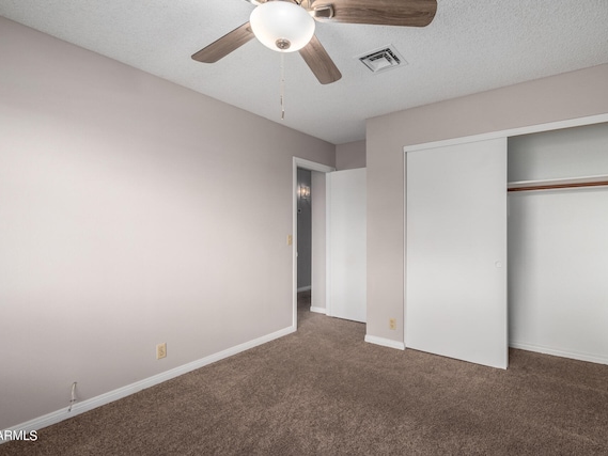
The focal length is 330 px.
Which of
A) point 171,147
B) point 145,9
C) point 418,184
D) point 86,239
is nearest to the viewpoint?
point 145,9

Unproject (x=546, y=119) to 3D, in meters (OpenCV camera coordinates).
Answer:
(2.02, -0.91, 2.71)

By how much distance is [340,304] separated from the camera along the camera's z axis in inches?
180

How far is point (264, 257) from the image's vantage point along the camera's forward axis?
12.0ft

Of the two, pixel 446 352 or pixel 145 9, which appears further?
pixel 446 352

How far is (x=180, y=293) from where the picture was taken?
2.83 metres

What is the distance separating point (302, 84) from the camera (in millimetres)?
2822

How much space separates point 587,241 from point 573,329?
0.85 m

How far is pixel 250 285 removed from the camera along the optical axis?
137 inches

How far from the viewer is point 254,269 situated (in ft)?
11.6

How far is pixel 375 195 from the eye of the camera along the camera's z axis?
3.62 meters

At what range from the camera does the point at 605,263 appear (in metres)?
2.98

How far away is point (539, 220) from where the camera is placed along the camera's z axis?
3.27 metres

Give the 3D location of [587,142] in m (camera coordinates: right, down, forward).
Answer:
(2.64, -0.80, 3.04)

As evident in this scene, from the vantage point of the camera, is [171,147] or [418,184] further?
[418,184]

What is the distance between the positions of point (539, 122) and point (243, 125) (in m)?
2.70

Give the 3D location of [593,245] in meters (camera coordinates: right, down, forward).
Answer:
(2.69, 0.16, 3.03)

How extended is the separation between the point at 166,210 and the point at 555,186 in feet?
11.8

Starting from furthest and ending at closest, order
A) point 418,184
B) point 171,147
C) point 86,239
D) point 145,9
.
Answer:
point 418,184
point 171,147
point 86,239
point 145,9

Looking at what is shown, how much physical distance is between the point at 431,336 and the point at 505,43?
2583mm

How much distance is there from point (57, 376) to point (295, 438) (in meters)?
1.60

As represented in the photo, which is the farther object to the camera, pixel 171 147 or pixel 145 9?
pixel 171 147

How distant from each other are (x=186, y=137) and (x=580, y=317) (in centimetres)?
403
